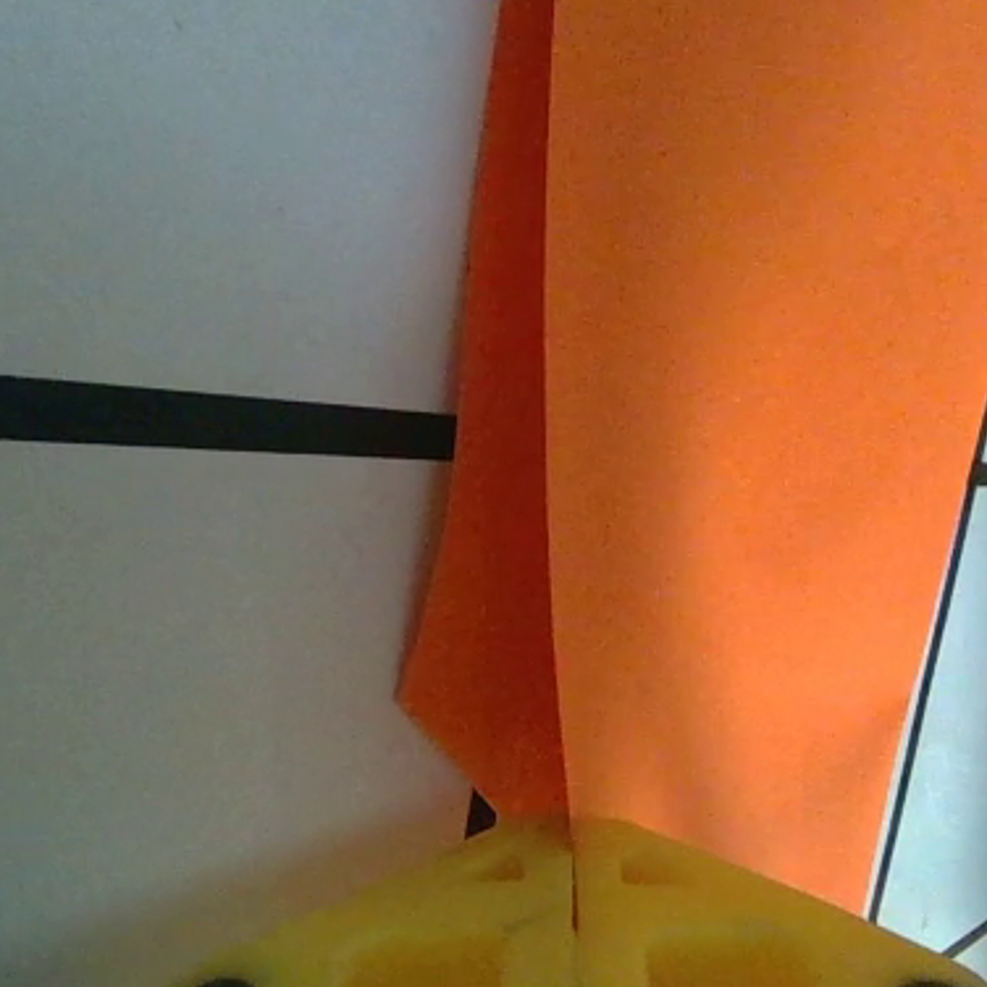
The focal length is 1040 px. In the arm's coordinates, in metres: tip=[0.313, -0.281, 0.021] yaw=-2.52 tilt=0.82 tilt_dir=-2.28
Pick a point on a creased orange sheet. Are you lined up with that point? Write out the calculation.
Creased orange sheet: pixel (809, 51)
Going straight down, the gripper lands at: (486, 824)
Gap right in the picture ≈ 0.040 m
Gap up in the picture ≈ 0.072 m
Picture right, in the arm's axes = (cos(yaw), sin(yaw)) = (cos(-2.52), sin(-2.52)) = (-0.813, -0.582)
Picture up, in the arm's axes = (-sin(yaw), cos(yaw)) = (0.582, -0.813)
Move = gap right · picture right + gap up · picture up = 0.040 · (-0.813, -0.582) + 0.072 · (0.582, -0.813) = (0.009, -0.082) m
Target = tip + move = (0.313, -0.281) + (0.009, -0.082) = (0.322, -0.363) m
Length of the move = √(0.009² + (-0.082)²) = 0.082 m
Lined up (within 0.02 m)? 0.082 ≥ 0.02, so no
